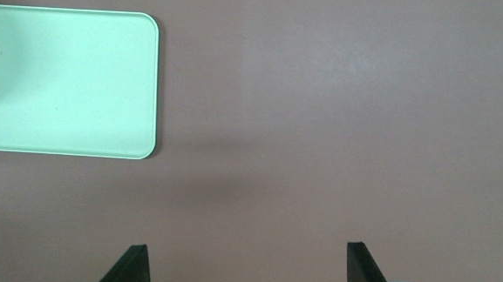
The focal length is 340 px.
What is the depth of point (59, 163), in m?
0.634
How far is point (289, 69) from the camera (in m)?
0.608
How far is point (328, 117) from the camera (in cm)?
61.4
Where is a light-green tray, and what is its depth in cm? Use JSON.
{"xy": [73, 72], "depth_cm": 61.5}
